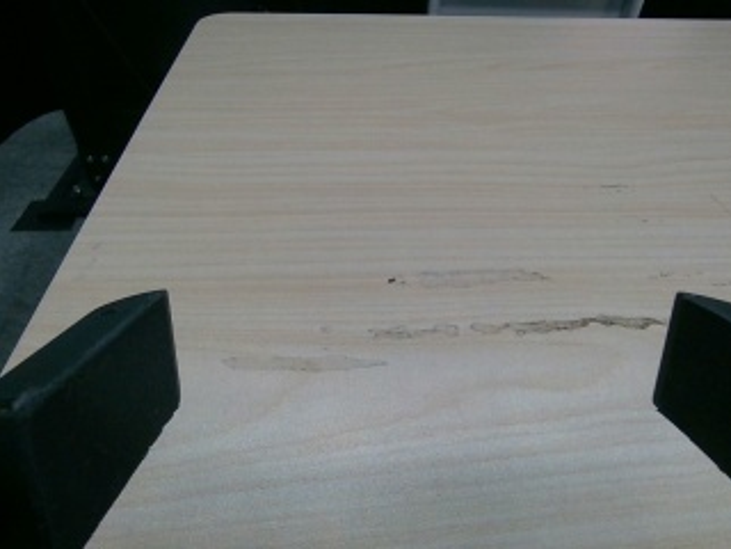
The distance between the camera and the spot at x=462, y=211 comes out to 0.211 m.
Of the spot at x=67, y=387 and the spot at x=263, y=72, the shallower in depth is the spot at x=67, y=387.
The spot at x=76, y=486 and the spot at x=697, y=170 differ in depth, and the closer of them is the spot at x=76, y=486.
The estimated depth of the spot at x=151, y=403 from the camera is 0.079 m.
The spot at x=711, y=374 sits 0.080 m from the camera.
